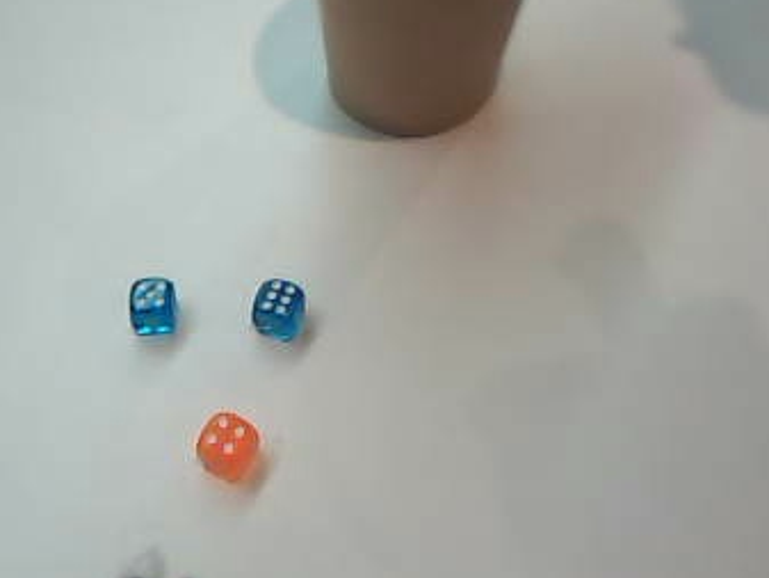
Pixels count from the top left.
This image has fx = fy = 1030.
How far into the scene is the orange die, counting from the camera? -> 0.247 m.
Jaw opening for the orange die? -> 0.016 m.
